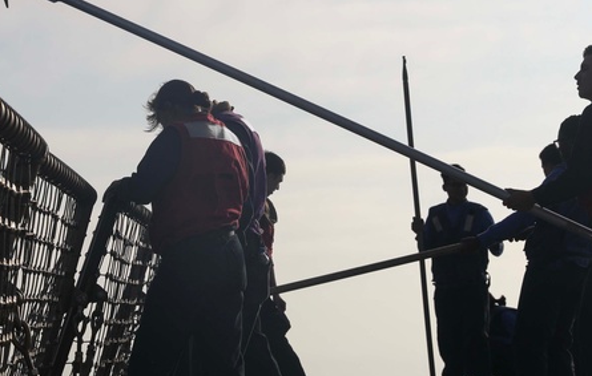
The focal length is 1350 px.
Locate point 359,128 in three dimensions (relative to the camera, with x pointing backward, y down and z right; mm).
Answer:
(-8197, -362, 382)

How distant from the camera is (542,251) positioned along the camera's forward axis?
756 centimetres

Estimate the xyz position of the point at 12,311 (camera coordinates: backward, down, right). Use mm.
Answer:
(-4072, 377, -861)

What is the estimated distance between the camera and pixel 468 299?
38.2ft

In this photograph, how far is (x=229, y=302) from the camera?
5333 mm

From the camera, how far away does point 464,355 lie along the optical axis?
461 inches

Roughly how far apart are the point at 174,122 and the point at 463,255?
6.39m

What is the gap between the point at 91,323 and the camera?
6.61 metres

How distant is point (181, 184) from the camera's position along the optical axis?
5.30 meters

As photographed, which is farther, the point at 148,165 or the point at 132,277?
the point at 132,277

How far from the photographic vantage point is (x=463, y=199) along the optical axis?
11.3 metres

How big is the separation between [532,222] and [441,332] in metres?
3.94

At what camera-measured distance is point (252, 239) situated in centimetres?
692

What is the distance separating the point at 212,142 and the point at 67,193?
68 cm

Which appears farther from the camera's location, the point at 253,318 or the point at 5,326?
the point at 253,318

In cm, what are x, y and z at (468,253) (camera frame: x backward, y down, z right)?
(-1088, 51, 136)

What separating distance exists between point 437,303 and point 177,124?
6811 millimetres

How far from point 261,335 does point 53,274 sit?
102 inches

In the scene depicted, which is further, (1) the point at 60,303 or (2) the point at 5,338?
(1) the point at 60,303

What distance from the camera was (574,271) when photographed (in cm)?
746

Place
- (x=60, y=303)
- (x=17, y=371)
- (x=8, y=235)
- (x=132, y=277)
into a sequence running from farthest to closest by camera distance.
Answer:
(x=132, y=277) → (x=60, y=303) → (x=17, y=371) → (x=8, y=235)

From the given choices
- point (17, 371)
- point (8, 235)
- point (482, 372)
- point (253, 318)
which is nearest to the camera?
point (8, 235)

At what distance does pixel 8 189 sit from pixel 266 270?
9.93 feet
